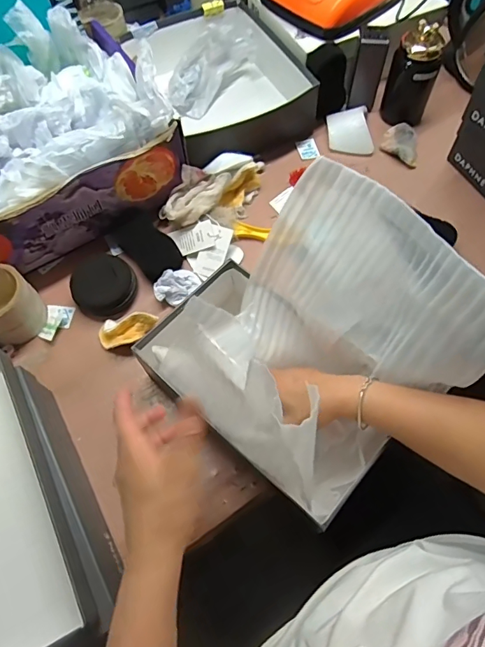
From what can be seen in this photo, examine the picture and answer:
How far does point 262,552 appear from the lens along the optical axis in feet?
1.607

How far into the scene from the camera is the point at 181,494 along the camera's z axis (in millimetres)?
329

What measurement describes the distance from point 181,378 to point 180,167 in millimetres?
348

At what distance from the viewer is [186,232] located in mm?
688

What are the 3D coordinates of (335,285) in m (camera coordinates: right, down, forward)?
(0.107, -0.043, 0.510)

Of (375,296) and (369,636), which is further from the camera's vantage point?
(375,296)

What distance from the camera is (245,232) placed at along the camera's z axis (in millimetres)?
712

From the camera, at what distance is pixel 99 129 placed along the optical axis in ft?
1.926

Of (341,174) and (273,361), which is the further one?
(273,361)

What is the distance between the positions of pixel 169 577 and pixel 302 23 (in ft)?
2.689

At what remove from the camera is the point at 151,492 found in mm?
330

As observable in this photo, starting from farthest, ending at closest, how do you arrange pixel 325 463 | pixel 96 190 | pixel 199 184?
pixel 199 184 > pixel 96 190 > pixel 325 463

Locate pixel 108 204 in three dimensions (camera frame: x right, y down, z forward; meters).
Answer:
(-0.200, -0.178, 0.663)

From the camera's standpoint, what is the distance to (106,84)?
2.235 ft

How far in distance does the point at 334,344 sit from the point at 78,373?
353 millimetres

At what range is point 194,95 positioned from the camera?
808 mm

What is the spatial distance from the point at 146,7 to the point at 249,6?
248 mm

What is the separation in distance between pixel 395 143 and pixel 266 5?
0.336m

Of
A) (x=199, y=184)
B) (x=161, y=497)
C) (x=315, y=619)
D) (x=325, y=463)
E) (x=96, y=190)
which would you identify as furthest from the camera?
(x=199, y=184)

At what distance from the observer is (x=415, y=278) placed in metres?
0.426

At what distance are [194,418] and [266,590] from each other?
0.856ft

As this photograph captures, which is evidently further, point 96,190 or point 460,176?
point 460,176

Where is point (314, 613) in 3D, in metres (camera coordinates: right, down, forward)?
(0.069, 0.278, 0.432)
